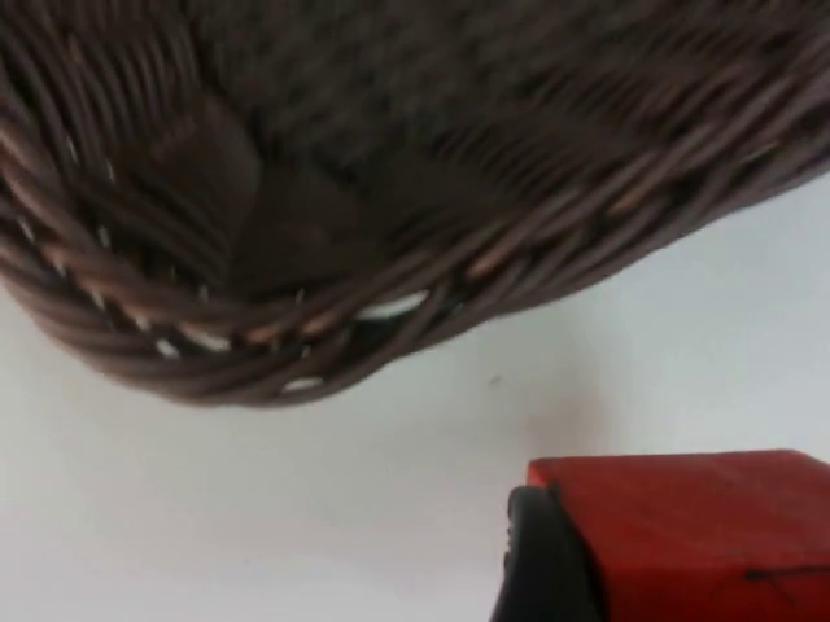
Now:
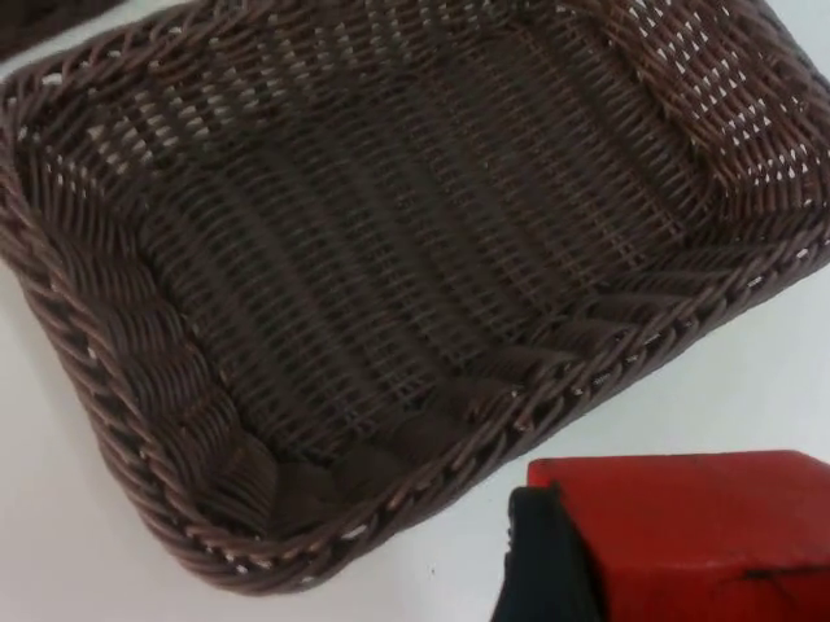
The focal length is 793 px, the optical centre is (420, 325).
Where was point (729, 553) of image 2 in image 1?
on the gripper
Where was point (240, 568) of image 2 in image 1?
[164, 346]
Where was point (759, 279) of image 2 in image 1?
out of view
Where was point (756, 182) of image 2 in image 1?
out of view
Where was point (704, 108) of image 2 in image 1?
out of view
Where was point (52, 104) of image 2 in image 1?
out of view
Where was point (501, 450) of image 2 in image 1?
[712, 192]
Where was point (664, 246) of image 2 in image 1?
out of view
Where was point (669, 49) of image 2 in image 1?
out of view
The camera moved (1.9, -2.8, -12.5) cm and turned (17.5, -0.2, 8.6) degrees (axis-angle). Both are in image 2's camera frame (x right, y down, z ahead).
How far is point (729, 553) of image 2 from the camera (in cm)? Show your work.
Same point in image 1: it moves with the camera, so can't triangulate
Depth ≈ 9.8 cm
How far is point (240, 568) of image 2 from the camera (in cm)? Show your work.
Same point in image 1: (164, 346)
Lens distortion: small
With the camera's turn undone = (164, 346) rotated by (-17.5, 0.2, -8.6) degrees = (176, 639)
Disparity in y = 639 - 568 = 71 px
Pixels from centre = 639 - 325 = 314 px
Depth = (focal length * move down - pixels from centre * move ahead) / disparity = (793 * (-2.8) - 314 * (-12.5)) / 71 = (-2220.4 - (-3925)) / 71 = 1704.6 / 71 = 24.0 cm
